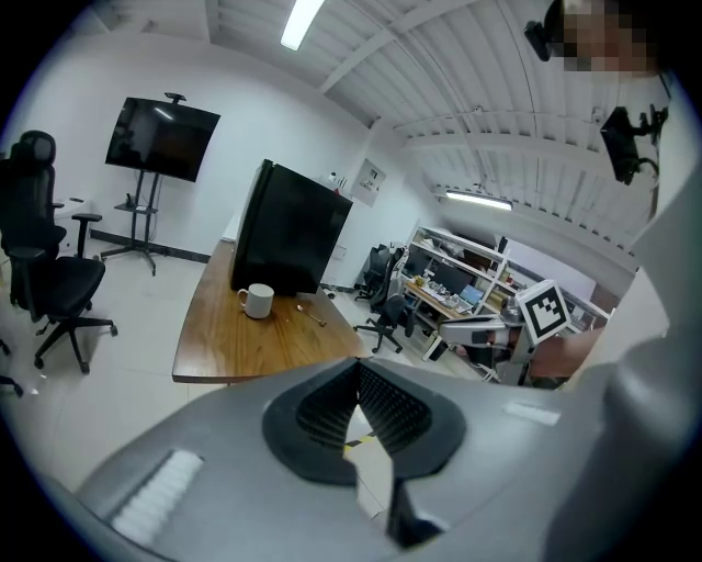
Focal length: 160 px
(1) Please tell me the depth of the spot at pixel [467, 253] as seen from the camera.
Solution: 4.12 metres.
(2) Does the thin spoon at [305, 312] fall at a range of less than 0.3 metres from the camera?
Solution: No.
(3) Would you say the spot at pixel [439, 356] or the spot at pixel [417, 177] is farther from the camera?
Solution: The spot at pixel [417, 177].
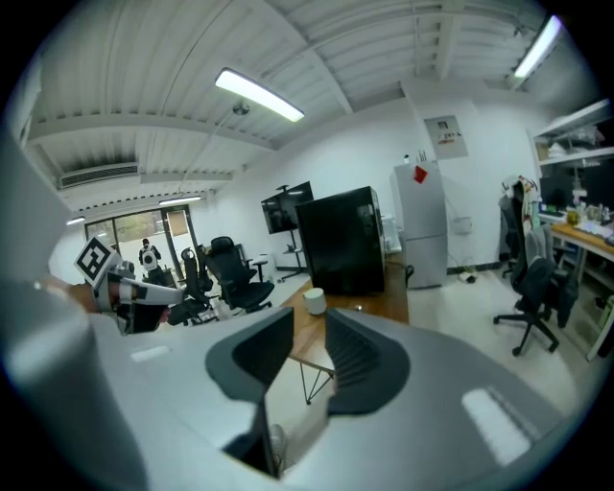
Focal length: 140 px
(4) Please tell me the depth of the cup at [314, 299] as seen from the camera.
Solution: 0.56 metres.
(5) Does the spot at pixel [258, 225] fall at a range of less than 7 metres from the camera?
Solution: Yes.
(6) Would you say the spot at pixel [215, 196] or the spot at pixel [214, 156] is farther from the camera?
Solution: The spot at pixel [215, 196].
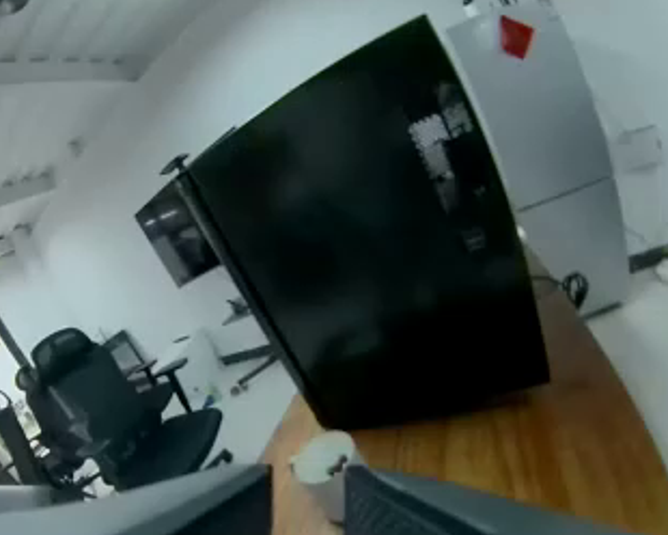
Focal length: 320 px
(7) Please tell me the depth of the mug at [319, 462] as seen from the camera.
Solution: 0.35 metres.
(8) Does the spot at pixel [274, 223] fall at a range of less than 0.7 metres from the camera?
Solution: Yes.
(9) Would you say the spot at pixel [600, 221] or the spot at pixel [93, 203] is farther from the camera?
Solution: The spot at pixel [93, 203].
